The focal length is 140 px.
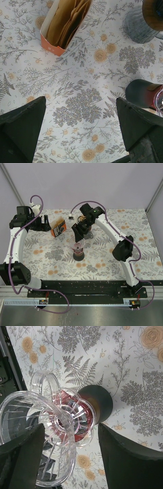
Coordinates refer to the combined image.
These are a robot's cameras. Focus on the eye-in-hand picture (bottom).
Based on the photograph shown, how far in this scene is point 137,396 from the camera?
11.14 inches

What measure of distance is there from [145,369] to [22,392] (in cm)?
23.4

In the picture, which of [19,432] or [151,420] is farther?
[151,420]

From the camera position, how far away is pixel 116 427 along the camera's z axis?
1.032 feet

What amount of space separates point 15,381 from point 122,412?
33.5 centimetres

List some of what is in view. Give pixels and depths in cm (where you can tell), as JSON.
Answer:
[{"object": "dark stand", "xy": [97, 403], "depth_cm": 25.1}, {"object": "dripper", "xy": [70, 432]}]

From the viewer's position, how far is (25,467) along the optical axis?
0.09 m

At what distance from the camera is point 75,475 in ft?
1.29

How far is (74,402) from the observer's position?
19.7 centimetres

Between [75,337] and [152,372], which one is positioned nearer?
[152,372]

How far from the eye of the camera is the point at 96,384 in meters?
0.31

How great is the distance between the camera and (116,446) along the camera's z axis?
9.0cm

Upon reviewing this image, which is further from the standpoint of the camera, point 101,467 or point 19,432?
point 101,467

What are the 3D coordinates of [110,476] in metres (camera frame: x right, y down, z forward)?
(0.022, 0.054, 0.106)

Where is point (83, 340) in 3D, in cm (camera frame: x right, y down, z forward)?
(0.5, -15.0, 30.1)

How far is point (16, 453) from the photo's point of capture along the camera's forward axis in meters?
0.07

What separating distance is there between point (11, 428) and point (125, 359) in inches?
9.51

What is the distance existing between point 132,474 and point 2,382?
0.47m
